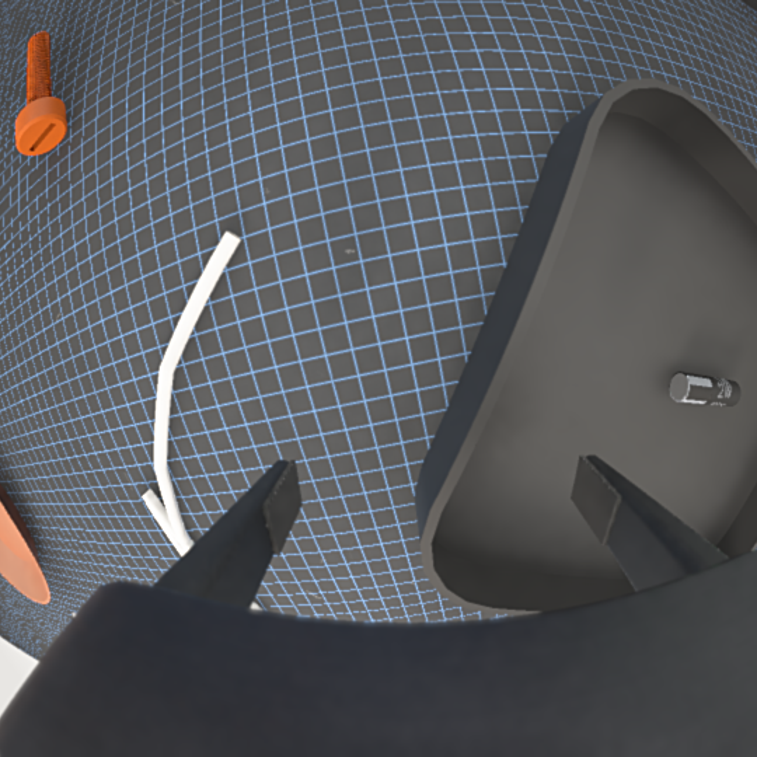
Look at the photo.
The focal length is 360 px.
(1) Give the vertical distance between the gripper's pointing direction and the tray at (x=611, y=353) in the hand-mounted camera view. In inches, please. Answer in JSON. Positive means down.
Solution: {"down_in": -1.5}
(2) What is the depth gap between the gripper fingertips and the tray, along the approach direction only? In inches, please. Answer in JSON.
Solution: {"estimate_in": 1.4}
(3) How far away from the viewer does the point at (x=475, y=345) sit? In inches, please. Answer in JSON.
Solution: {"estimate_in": 5.3}
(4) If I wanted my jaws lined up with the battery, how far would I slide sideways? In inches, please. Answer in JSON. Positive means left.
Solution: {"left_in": -5.1}
